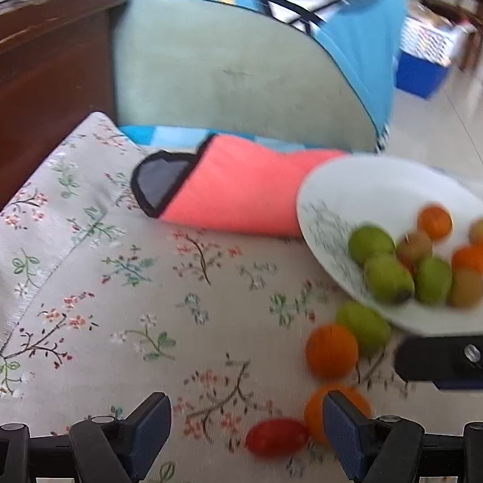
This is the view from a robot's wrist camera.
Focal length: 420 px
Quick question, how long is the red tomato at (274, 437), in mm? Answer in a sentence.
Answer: The maximum extent of the red tomato at (274, 437) is roughly 31 millimeters.
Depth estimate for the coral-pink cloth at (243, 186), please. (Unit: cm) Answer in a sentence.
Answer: The coral-pink cloth at (243, 186) sits 31.6 centimeters from the camera.
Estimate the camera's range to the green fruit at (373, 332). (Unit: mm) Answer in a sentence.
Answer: From the viewpoint of this photo, the green fruit at (373, 332) is 229 millimeters away.
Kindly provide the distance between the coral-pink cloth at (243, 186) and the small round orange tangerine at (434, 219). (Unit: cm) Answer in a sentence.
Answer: Between the coral-pink cloth at (243, 186) and the small round orange tangerine at (434, 219), the distance is 15.3 centimeters.
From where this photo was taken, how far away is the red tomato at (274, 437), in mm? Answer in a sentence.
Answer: From where the picture was taken, the red tomato at (274, 437) is about 192 millimeters away.
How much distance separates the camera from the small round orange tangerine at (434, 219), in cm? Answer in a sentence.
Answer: Measured from the camera, the small round orange tangerine at (434, 219) is 29.6 centimeters away.
